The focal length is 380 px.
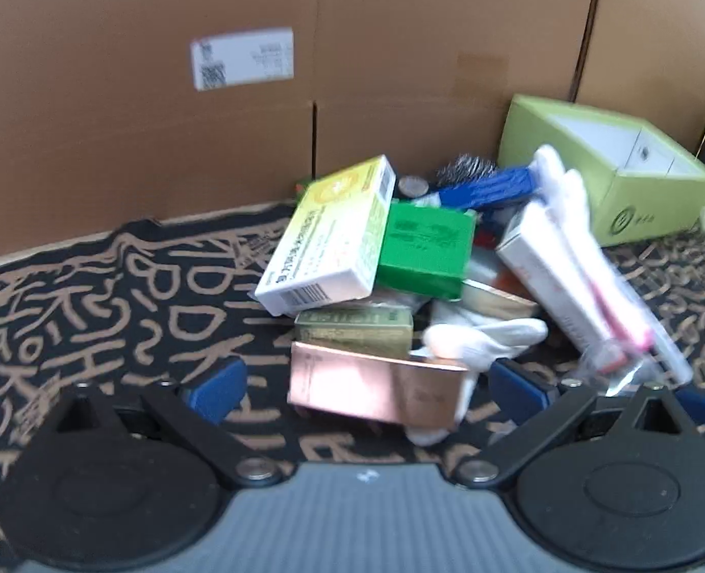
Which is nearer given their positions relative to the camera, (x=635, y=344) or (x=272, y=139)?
(x=635, y=344)

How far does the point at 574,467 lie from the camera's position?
0.183 feet

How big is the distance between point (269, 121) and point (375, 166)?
10.2 cm

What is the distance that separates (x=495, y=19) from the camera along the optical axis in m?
0.267

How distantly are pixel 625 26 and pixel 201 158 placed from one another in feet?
1.708

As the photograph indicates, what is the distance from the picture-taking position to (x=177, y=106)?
0.791ft

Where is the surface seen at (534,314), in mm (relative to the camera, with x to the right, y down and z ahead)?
(111, 18, 213)

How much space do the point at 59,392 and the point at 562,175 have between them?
0.337 metres

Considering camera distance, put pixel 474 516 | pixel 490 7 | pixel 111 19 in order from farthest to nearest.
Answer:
pixel 490 7 > pixel 111 19 > pixel 474 516

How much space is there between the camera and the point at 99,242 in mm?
268

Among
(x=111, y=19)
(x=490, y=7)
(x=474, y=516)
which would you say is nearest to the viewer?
(x=474, y=516)

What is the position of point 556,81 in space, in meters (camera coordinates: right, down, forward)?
(0.228, -0.227, 0.334)

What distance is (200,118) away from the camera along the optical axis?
25.4 cm

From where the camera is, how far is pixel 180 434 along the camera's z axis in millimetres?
71

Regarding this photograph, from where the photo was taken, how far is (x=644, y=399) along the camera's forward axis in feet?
0.239

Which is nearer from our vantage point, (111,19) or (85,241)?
(111,19)

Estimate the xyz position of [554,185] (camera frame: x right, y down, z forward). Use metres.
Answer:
(0.127, -0.062, 0.208)

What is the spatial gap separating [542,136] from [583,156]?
0.055 meters

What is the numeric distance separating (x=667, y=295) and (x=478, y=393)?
0.759ft

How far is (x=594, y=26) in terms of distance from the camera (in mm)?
292

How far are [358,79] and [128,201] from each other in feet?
0.715

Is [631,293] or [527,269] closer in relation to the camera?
[527,269]

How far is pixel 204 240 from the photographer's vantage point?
0.278m
